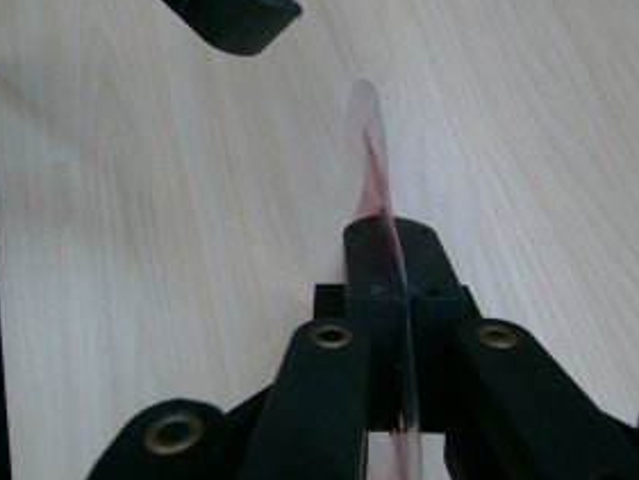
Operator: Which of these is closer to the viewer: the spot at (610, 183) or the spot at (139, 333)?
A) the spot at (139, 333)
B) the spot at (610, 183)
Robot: A
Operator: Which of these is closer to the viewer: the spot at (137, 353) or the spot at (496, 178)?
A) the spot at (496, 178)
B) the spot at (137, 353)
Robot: B
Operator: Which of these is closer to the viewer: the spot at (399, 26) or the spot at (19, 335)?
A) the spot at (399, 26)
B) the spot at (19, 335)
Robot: B
